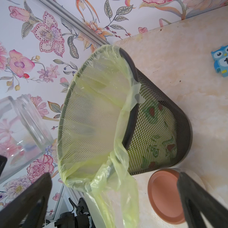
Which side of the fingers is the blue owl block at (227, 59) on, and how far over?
0.264 m to the right
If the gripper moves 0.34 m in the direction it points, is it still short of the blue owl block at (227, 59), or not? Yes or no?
No
